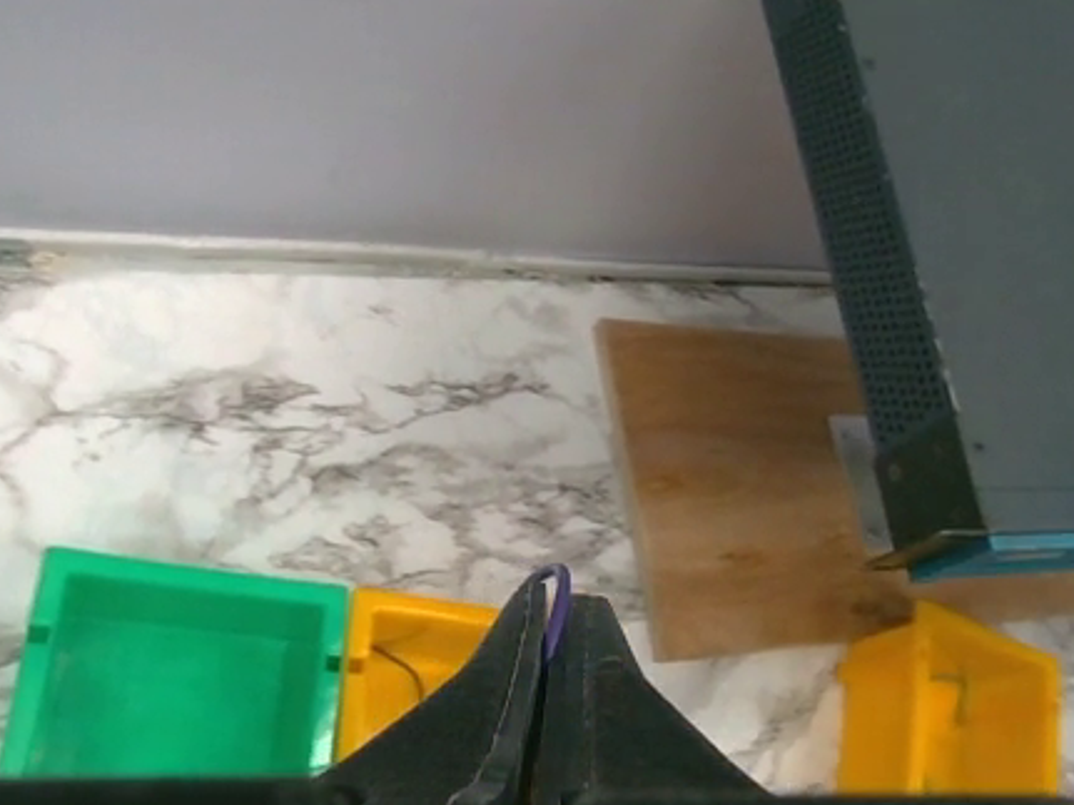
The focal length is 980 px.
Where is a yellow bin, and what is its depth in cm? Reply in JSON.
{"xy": [950, 701], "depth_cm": 67.2}
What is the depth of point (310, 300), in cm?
55.3
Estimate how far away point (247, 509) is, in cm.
49.8
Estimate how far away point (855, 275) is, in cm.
36.0
